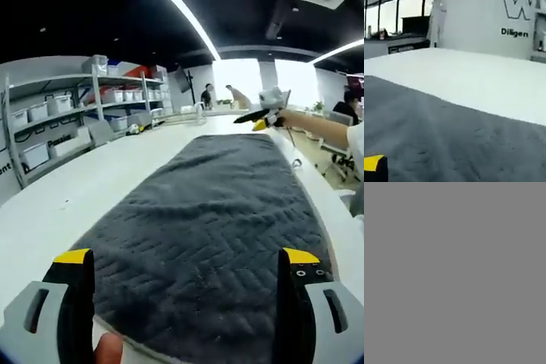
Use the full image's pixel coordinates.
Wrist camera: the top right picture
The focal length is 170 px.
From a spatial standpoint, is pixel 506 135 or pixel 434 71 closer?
pixel 506 135

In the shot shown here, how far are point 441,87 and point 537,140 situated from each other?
1.024ft

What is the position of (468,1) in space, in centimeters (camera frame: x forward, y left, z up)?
(254.1, -21.3, 152.8)

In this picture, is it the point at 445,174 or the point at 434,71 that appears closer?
the point at 445,174

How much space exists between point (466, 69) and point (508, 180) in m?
0.56

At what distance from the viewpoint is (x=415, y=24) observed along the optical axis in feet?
12.66

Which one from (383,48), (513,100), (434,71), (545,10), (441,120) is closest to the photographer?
(441,120)

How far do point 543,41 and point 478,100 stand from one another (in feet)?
6.77

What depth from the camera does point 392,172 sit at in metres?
0.18

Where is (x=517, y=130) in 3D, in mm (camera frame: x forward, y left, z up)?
(268, -108, -71)

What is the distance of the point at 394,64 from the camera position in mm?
742

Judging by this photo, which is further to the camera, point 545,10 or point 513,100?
point 545,10

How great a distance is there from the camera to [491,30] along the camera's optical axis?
8.572ft

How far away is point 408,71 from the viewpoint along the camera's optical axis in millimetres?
625

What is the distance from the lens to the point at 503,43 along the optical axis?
260.7cm

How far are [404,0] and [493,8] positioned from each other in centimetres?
280.7

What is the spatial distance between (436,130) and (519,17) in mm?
2636

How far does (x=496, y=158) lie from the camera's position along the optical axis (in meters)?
0.21

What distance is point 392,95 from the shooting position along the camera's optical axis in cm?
40.1

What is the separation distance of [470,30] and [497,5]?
0.65 m

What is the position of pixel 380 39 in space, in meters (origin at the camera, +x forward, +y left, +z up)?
(2.339, 1.189, 0.796)

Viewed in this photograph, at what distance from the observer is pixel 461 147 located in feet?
0.76

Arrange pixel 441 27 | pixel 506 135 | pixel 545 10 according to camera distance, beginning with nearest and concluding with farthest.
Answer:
1. pixel 506 135
2. pixel 545 10
3. pixel 441 27
